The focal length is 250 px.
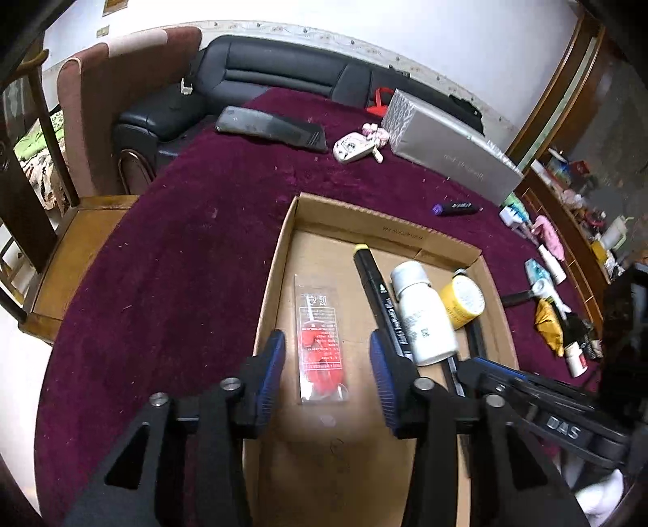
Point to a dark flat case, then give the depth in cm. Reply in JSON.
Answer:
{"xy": [271, 128], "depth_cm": 29.1}

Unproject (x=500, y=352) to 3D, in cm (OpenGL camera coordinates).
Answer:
(15.7, -7.0, -17.3)

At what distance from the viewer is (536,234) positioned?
446mm

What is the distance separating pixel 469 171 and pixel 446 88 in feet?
4.402

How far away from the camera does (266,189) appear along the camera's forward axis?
0.231 m

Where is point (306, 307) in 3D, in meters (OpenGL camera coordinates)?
(-0.012, -0.021, -0.156)

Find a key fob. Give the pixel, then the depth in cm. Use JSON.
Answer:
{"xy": [357, 148], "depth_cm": 31.8}

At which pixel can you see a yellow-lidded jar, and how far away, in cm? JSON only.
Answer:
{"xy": [464, 302], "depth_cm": 17.6}

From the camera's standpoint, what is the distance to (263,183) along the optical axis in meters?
0.235

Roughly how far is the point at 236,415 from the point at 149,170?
117.2cm

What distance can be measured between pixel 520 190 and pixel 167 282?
1.697m

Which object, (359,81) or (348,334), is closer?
(348,334)

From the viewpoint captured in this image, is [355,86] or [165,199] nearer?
[165,199]

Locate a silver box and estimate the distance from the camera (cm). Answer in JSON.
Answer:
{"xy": [450, 150], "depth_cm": 35.8}

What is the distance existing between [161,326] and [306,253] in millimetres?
122

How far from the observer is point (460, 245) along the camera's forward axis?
8.59 inches

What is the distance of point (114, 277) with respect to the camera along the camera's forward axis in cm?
12.8

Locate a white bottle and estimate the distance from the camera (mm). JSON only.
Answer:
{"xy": [421, 316], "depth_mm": 156}

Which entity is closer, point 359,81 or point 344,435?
point 344,435

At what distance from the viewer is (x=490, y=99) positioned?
109.8cm

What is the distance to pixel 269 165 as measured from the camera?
0.255 metres

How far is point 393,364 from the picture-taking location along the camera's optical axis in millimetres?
87
